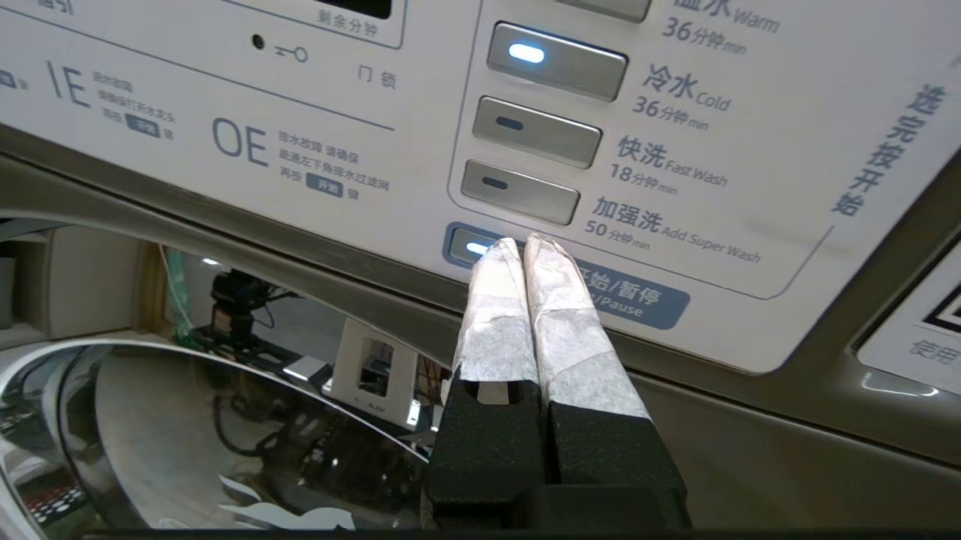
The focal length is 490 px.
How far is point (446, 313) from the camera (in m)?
0.15
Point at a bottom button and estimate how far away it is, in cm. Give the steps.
Location: (505, 188)
Endpoints: (464, 176), (574, 209)
Size in the image = sqrt((574 - 464)^2 + (209 - 176)^2) = 115 px
Physical size ≈ 2.8 cm
Depth = focal length * physical size / size in the image = 490 * 2.8 / 115 = 11.9 cm
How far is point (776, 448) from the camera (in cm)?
14.1
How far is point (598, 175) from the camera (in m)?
0.11
